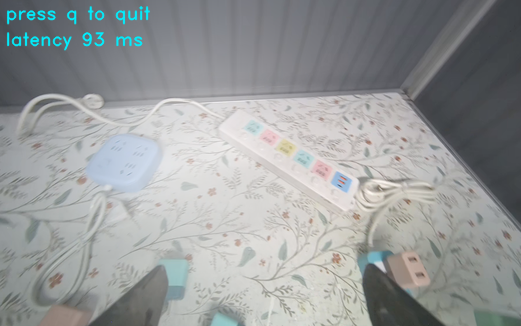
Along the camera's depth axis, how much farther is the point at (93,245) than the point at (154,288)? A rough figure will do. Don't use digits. nine inches
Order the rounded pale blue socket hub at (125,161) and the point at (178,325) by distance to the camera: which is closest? the point at (178,325)
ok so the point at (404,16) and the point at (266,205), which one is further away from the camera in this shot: the point at (404,16)
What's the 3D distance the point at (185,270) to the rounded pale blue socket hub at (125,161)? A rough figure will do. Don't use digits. eight inches
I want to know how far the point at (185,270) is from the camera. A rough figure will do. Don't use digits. eleven inches
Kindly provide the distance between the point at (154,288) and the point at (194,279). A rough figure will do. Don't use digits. ten inches
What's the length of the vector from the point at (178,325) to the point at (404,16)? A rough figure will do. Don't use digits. twenty-nine inches
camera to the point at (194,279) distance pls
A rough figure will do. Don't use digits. twelve inches
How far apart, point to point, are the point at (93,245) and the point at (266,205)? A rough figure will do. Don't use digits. eleven inches
